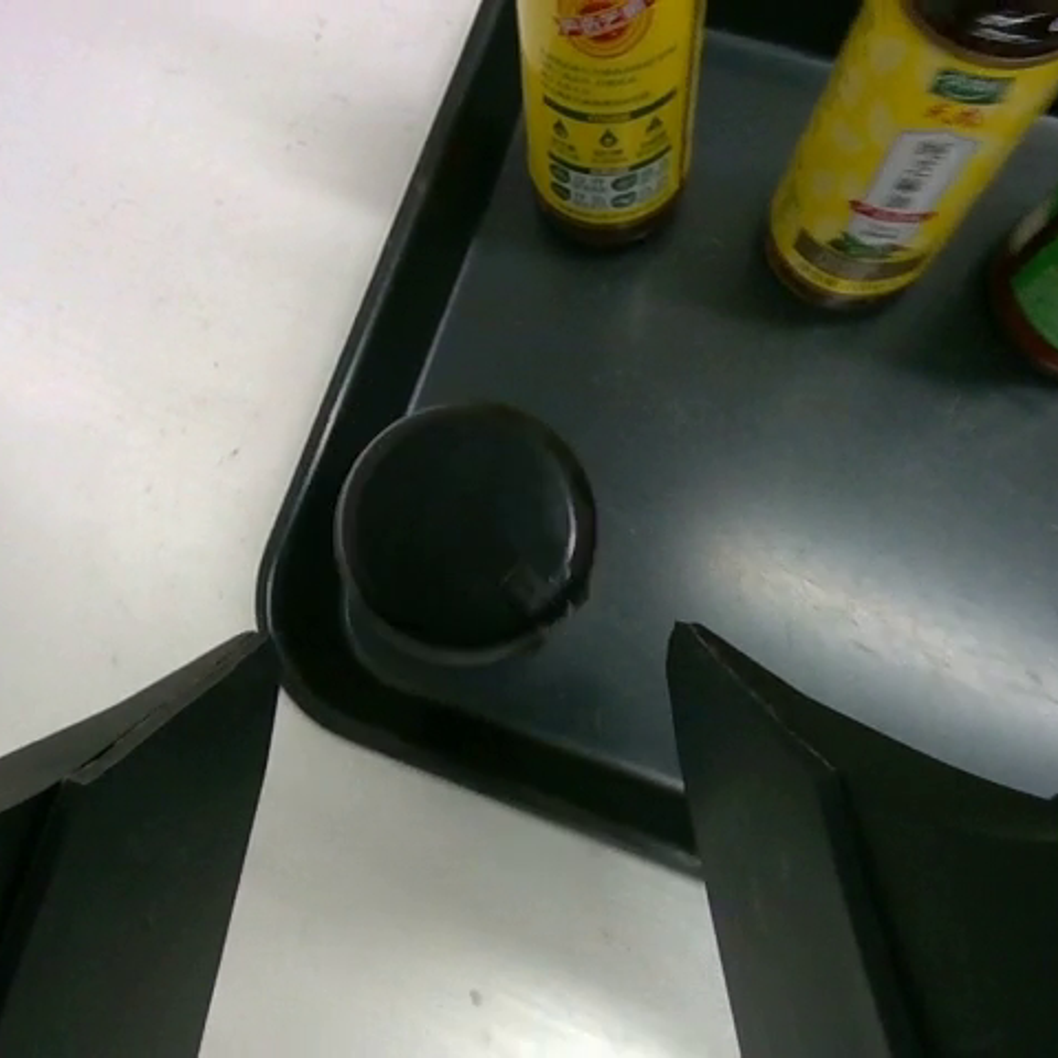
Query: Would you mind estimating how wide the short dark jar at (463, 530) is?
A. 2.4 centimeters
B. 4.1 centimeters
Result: B. 4.1 centimeters
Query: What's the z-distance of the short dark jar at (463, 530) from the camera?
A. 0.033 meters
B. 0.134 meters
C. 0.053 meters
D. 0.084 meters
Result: B. 0.134 meters
